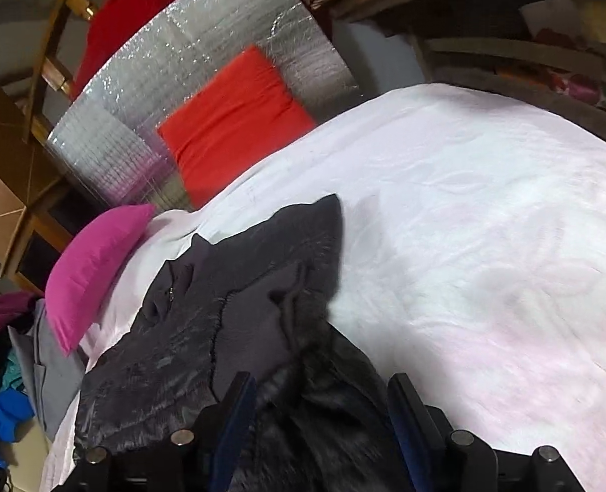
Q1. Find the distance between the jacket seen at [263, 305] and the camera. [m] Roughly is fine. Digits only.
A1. 0.21

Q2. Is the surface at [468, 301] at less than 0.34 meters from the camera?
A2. yep

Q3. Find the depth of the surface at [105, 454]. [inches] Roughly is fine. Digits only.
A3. 2

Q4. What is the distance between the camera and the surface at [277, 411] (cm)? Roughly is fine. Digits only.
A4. 18

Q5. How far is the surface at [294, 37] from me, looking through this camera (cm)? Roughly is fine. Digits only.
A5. 77

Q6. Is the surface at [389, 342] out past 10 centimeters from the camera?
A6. yep

